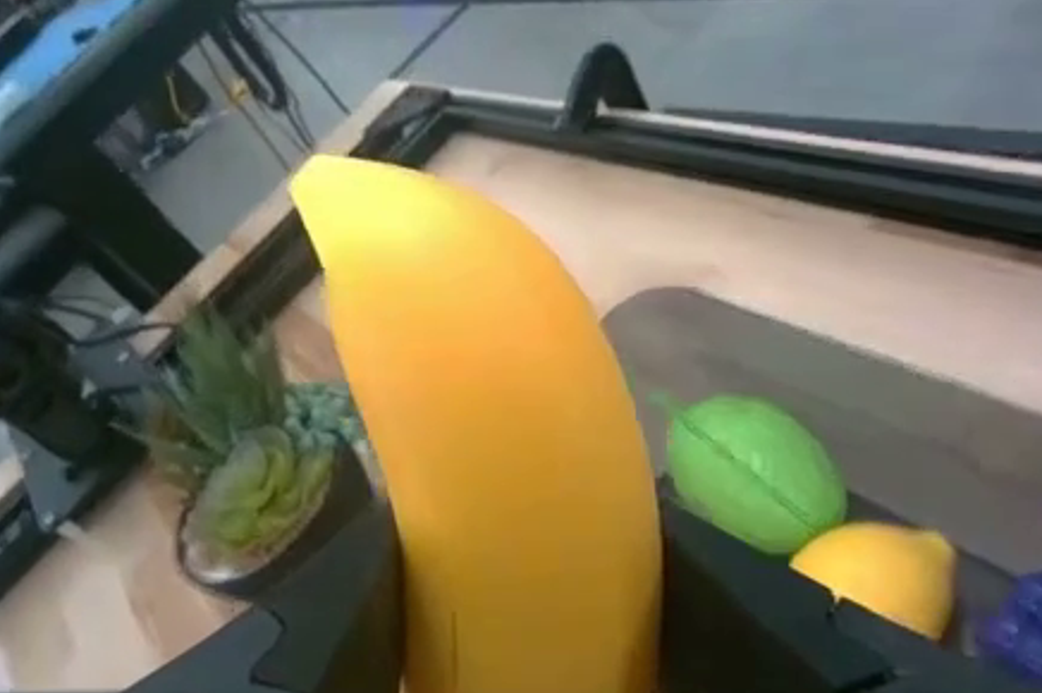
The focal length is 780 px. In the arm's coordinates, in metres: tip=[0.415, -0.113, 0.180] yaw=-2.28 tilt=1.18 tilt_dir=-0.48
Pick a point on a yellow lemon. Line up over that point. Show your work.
Yellow lemon: at (883, 562)
Where the gripper would land: (522, 529)
Error right in the image ≈ 0.053 m
Error up in the image ≈ 0.060 m, after correcting for the viewing angle (in raw pixels, the point is below the landing spot)
Image right, in the arm's axes = (cos(yaw), sin(yaw)) = (cos(-2.28), sin(-2.28)) = (-0.651, -0.759)
Image up, in the arm's axes = (-sin(yaw), cos(yaw)) = (0.759, -0.651)
Move = error right · image right + error up · image up = 0.053 · (-0.651, -0.759) + 0.060 · (0.759, -0.651) = (0.011, -0.079) m
Goal = tip + move = (0.415, -0.113) + (0.011, -0.079) = (0.426, -0.192) m
Distance to move = √(0.011² + (-0.079)²) = 0.080 m
Already lined up (within 0.02 m)? 0.080 ≥ 0.02, so no
